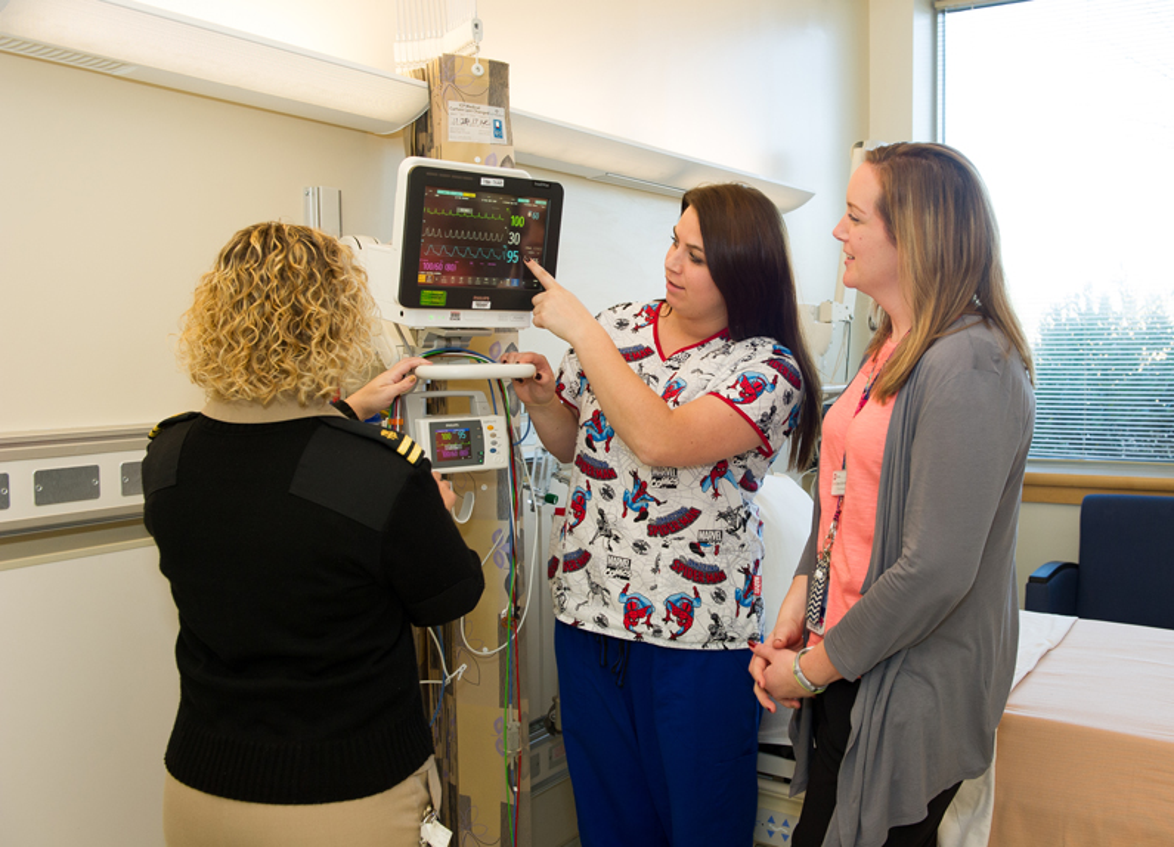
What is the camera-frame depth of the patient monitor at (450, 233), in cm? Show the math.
Edges: (340, 240), (558, 240)
True size across the view ~ 36.8 cm
Apparent size = 558 - 340 = 218 px
Focal length ~ 860 px
Depth = focal length * true size / apparent size = 860 * 36.8 / 218 = 145.2 cm
